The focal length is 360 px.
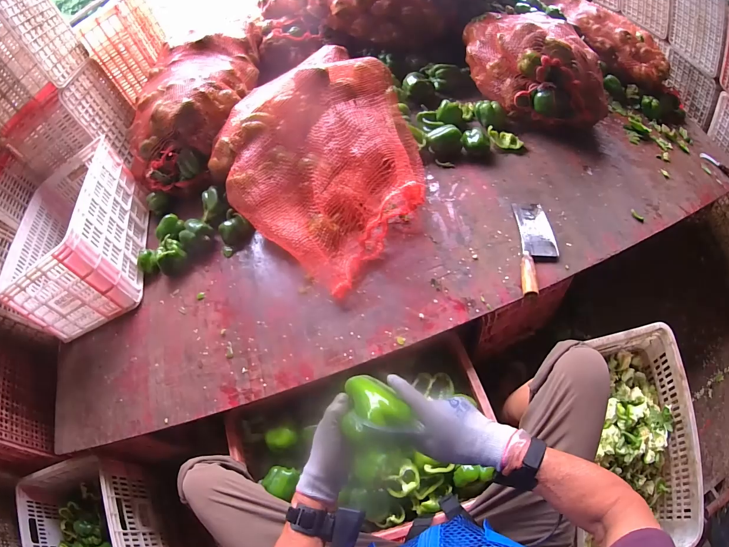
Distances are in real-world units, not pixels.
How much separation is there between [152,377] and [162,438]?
250 mm

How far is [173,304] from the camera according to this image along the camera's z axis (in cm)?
77.3

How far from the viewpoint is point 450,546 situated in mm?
294

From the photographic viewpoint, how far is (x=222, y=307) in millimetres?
749

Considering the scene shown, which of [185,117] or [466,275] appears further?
[185,117]

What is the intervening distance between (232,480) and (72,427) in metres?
0.547

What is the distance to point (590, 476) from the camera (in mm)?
306

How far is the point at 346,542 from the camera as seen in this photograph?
35.3cm

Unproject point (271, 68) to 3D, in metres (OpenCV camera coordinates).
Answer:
(-0.308, -0.775, 1.162)

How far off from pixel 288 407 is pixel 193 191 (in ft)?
2.263

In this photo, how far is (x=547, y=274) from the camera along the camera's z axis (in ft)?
2.125

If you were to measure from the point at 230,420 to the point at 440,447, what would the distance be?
0.474m

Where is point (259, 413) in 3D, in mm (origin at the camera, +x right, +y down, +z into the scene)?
(-221, 300, 712)

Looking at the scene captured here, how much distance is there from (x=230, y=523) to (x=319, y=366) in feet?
1.044

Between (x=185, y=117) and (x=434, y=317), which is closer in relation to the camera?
(x=434, y=317)

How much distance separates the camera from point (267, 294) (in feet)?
2.463

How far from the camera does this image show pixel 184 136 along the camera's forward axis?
844mm

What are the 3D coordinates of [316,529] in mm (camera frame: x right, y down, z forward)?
(-47, 310, 360)

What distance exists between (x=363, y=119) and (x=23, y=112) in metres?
1.028

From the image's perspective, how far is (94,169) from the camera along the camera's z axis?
2.415 ft
